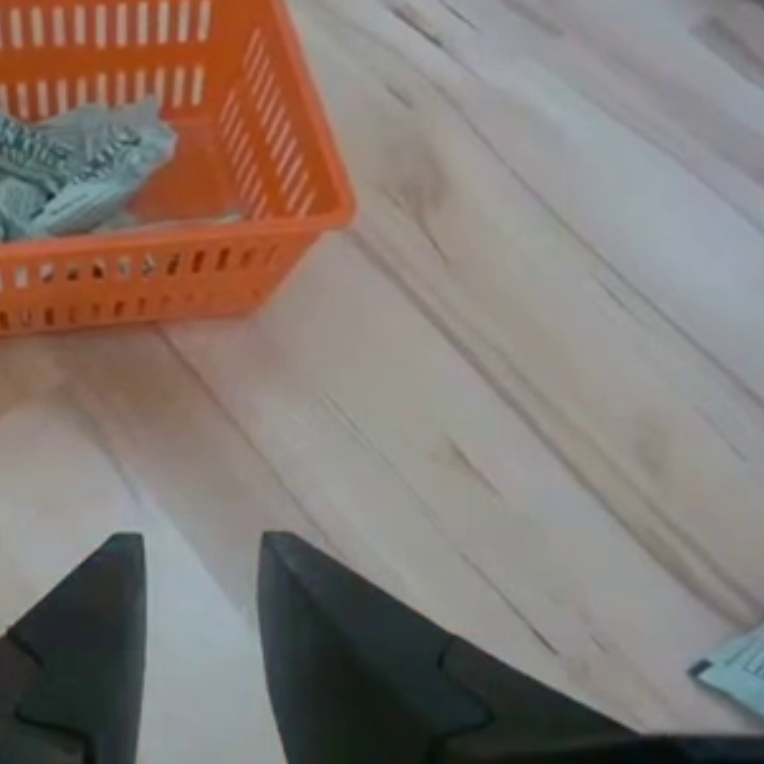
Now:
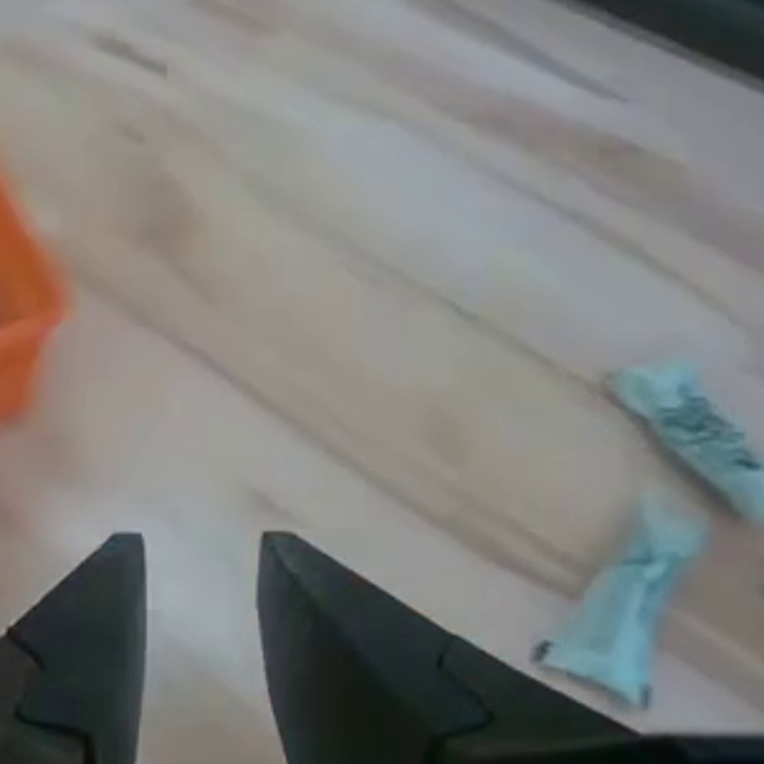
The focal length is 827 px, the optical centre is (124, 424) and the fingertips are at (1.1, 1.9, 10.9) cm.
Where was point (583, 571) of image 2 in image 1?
[758, 608]
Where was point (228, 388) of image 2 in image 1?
[449, 347]
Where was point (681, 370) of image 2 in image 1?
out of view
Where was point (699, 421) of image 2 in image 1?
out of view
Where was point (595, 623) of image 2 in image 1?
out of view
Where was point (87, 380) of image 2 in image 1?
[317, 303]
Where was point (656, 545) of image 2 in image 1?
out of view
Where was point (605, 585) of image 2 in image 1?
out of view
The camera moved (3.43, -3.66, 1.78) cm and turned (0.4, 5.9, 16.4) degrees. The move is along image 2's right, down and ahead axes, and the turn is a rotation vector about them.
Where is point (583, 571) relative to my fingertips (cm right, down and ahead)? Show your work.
Match in image 1: (758, 608)
Lens distortion: small
Corrected for the turn = (758, 608) rotated by (-0.4, -5.9, -16.4) degrees = (658, 439)
Parallax in y = 439 - 571 = -132 px
Pixels from centre = 439 - 424 = 15 px
Depth = (focal length · move down - pixels from centre · move ahead) / parallax = (827 · (-3.66) - 15 · 1.78) / (-132) = (-3026.82 - 26.7) / (-132) = -3053.52 / (-132) = 23.1 cm
Right of the camera = (x - centre x) · depth / focal length = (583 - 124) · 23.1 / 827 = 12.8 cm
Down from the camera = (y - centre y) · depth / focal length = (571 - 424) · 23.1 / 827 = 4.1 cm
Offset = (right, down, depth) - fingertips = (12.8, 4.1, 23.1) - (1.1, 1.9, 10.9) = (11.7, 2.2, 12.2) cm
Between the fingers? no
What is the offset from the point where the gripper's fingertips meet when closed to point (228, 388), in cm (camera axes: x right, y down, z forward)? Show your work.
Match in image 1: (449, 347)
Lens distortion: small
Corrected for the turn = (449, 347) rotated by (-0.4, -5.9, -16.4) degrees = (323, 281)
Parallax in y = 281 - 388 = -107 px
Pixels from centre = 281 - 424 = -143 px
Depth = (focal length · move down - pixels from centre · move ahead) / parallax = (827 · (-3.66) - (-143) · 1.78) / (-107) = (-3026.82 - (-254.54)) / (-107) = -2772.28 / (-107) = 25.9 cm
Right of the camera = (x - centre x) · depth / focal length = (228 - 124) · 25.9 / 827 = 3.3 cm
Down from the camera = (y - centre y) · depth / focal length = (388 - 424) · 25.9 / 827 = -1.1 cm
Offset = (right, down, depth) - fingertips = (3.3, -1.1, 25.9) - (1.1, 1.9, 10.9) = (2.2, -3.0, 15.0) cm
Between the fingers? no
